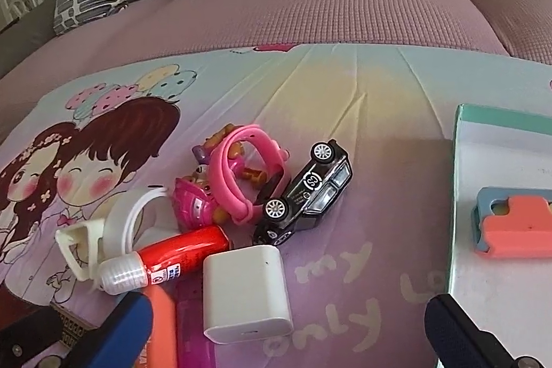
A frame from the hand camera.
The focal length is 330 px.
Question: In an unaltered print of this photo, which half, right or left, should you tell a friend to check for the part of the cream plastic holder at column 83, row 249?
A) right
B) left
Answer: B) left

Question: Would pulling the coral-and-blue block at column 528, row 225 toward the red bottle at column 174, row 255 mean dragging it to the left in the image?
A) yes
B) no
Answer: A) yes

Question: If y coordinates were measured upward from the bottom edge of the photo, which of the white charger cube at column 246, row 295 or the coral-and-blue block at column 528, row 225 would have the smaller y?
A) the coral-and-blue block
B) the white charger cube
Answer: B) the white charger cube

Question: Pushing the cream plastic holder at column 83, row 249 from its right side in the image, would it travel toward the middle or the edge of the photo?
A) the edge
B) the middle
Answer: A) the edge

